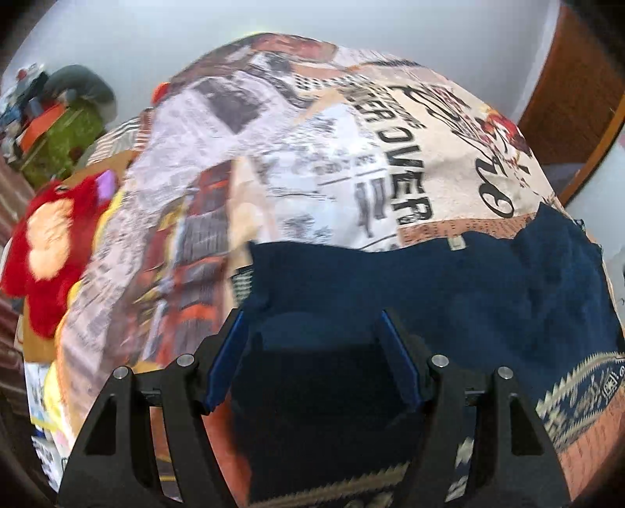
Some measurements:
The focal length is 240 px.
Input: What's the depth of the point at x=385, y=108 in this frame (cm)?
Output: 26.4 cm.
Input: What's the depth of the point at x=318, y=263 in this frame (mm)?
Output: 178 mm.
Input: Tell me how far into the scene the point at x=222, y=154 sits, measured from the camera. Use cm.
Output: 30.9 cm.
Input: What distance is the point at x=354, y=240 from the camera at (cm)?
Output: 23.3 cm.
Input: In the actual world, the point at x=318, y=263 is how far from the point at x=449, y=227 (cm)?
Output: 14.6 cm.
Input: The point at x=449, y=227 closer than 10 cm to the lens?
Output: No.
